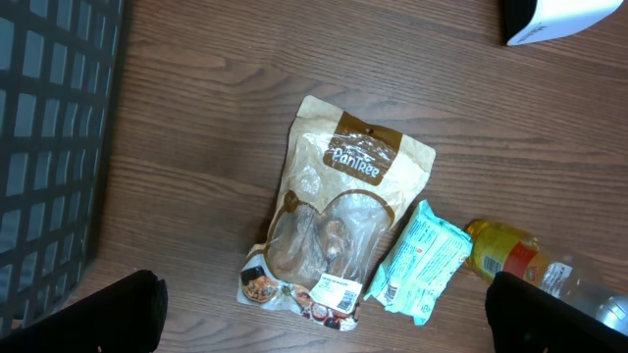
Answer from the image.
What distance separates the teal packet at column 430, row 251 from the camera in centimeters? 33.6
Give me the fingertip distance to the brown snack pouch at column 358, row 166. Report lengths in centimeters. 24.5
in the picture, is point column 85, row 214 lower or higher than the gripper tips higher
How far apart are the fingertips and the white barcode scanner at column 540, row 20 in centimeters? 34.0
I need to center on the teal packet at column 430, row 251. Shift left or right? right
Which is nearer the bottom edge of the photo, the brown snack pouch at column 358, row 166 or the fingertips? the fingertips
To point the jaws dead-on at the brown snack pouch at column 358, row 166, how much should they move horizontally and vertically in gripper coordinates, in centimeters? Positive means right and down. [4.4, 6.3]
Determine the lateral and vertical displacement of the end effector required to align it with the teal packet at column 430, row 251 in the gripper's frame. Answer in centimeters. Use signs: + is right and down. [12.1, 14.6]
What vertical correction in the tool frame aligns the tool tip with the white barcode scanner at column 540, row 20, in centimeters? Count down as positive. -7.5
